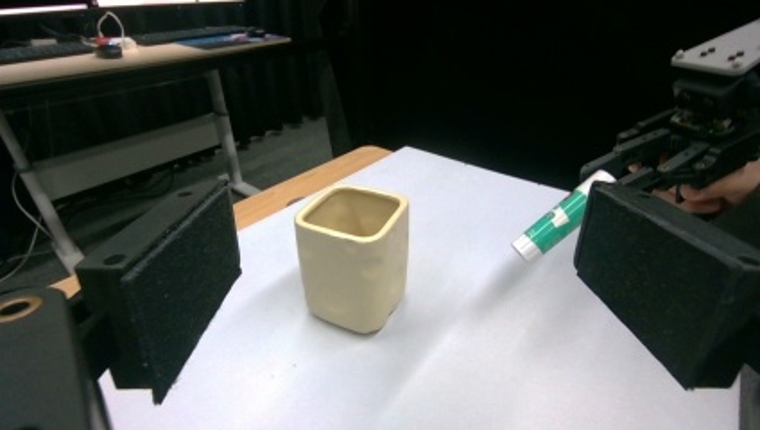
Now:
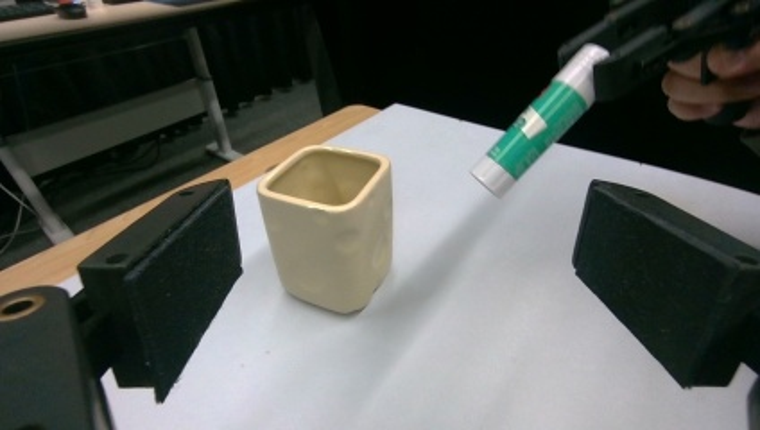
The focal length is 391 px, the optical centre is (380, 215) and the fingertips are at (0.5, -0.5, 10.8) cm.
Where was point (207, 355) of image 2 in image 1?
[239, 367]
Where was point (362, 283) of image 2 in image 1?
[381, 307]
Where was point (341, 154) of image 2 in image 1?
[365, 194]
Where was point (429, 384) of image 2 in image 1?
[439, 396]
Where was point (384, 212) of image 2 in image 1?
[402, 244]
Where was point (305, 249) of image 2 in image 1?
[333, 274]
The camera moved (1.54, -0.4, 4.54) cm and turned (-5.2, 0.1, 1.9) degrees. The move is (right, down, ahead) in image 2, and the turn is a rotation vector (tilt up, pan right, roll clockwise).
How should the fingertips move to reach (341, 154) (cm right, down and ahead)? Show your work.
Match in image 1: (365, 194)
Lens distortion: small
Without the rotation = (365, 194) rotated by (5.2, -0.1, -1.9) degrees = (363, 159)
Shift in x = 363 - 341 = 22 px
Pixels from centre = 363 - 380 = -17 px
Depth = (focal length * move right - pixels from centre * move ahead) / shift = (391 * 1.54 - (-17) * 4.54) / 22 = (602.14 - (-77.18)) / 22 = 679.32 / 22 = 30.9 cm
Right of the camera = (x - centre x) * depth / focal length = (341 - 380) * 30.9 / 391 = -3.1 cm
Down from the camera = (y - centre y) * depth / focal length = (154 - 215) * 30.9 / 391 = -4.8 cm
Offset = (right, down, depth) - fingertips = (-3.1, -4.8, 30.9) - (0.5, -0.5, 10.8) = (-3.6, -4.3, 20.1) cm
Between the fingers? no
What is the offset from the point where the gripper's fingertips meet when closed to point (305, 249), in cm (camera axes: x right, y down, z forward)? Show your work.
Match in image 1: (333, 274)
Lens distortion: small
Without the rotation = (333, 274) rotated by (5.2, -0.1, -1.9) degrees = (334, 240)
Shift in x = 334 - 305 = 29 px
Pixels from centre = 334 - 380 = -46 px
Depth = (focal length * move right - pixels from centre * move ahead) / shift = (391 * 1.54 - (-46) * 4.54) / 29 = (602.14 - (-208.84)) / 29 = 810.98 / 29 = 28.0 cm
Right of the camera = (x - centre x) * depth / focal length = (305 - 380) * 28.0 / 391 = -5.4 cm
Down from the camera = (y - centre y) * depth / focal length = (249 - 215) * 28.0 / 391 = 2.4 cm
Offset = (right, down, depth) - fingertips = (-5.4, 2.4, 28.0) - (0.5, -0.5, 10.8) = (-5.9, 2.9, 17.2) cm
Between the fingers? no
